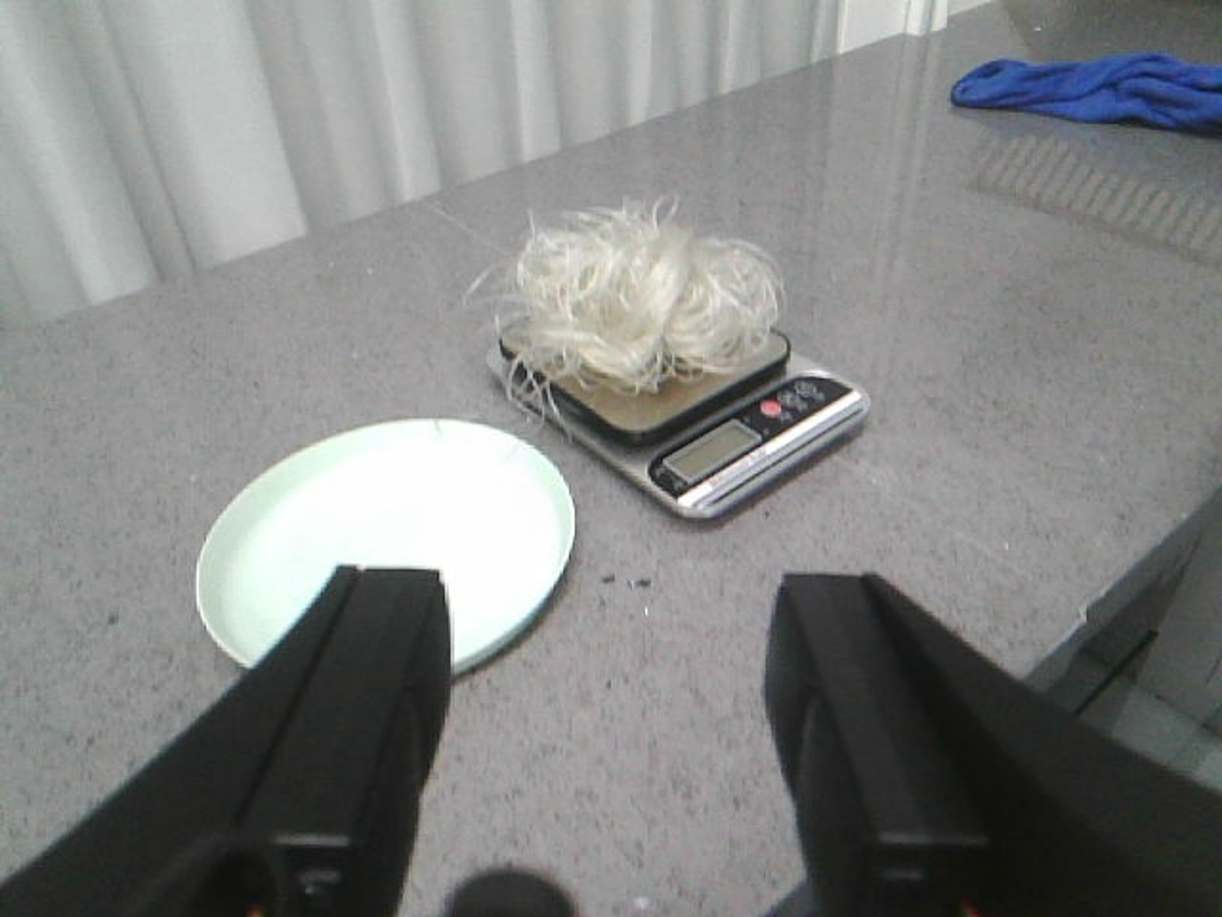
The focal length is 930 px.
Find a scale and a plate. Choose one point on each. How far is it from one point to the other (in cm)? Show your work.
Scale: at (701, 444), depth ≈ 50.7 cm
Plate: at (455, 497), depth ≈ 50.3 cm
Offset in the image plane ≈ 13.6 cm
Depth offset = 50.7 - 50.3 = 0.4 cm
Distance = sqrt(offset in the image plane^2 + depth offset^2) = sqrt(13.6^2 + 0.4^2) = 13.6 cm
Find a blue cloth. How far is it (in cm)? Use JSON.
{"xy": [1156, 90], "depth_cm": 88.0}
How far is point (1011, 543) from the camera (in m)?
0.468
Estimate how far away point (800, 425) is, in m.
0.517
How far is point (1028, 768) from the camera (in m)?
0.073
